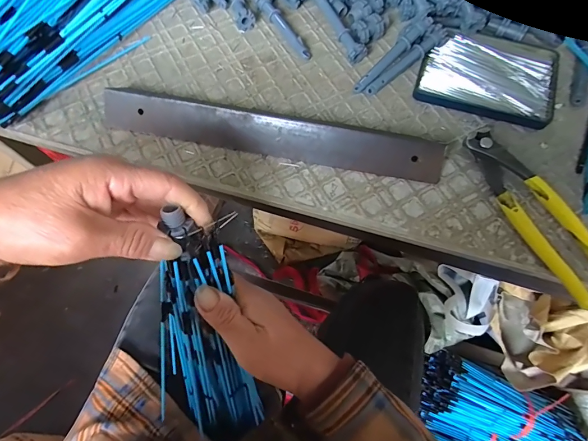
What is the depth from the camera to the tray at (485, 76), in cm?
36.0
